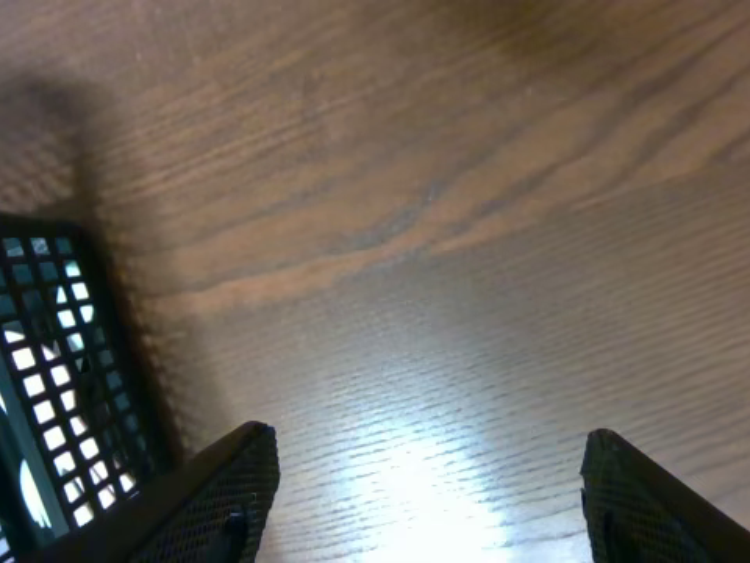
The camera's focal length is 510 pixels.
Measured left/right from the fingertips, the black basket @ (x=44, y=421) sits 16 cm left.
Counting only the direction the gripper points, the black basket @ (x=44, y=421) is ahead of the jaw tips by 10 cm.
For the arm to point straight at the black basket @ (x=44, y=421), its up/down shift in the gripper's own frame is 7 cm down.
